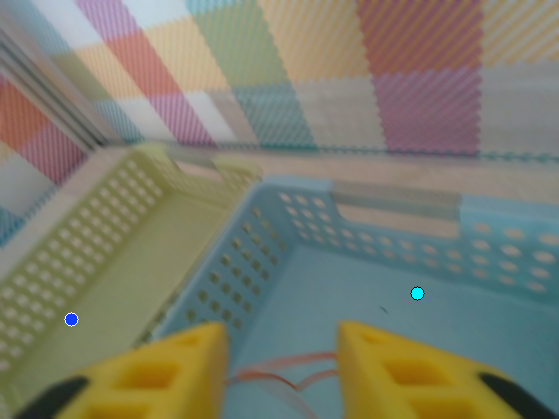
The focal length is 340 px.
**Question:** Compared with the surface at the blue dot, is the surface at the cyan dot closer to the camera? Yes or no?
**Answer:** Yes.

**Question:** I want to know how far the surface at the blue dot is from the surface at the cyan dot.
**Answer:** 14.0 inches.

